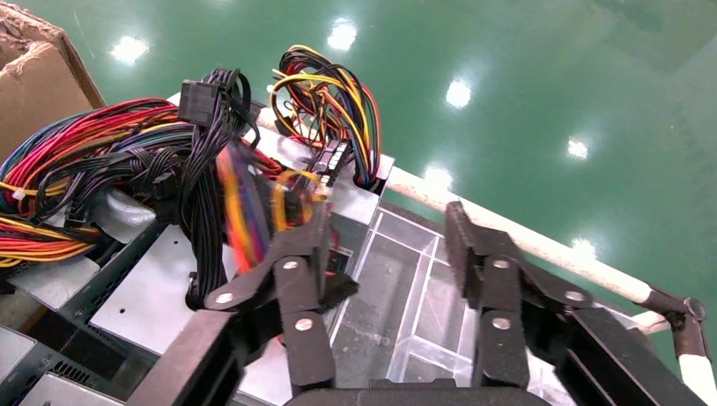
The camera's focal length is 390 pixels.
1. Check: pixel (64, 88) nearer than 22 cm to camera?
no
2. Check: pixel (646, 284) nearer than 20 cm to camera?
no
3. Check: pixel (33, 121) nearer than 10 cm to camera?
no
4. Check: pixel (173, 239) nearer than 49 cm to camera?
yes
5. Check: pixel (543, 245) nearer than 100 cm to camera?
yes
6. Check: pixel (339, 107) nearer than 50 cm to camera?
yes
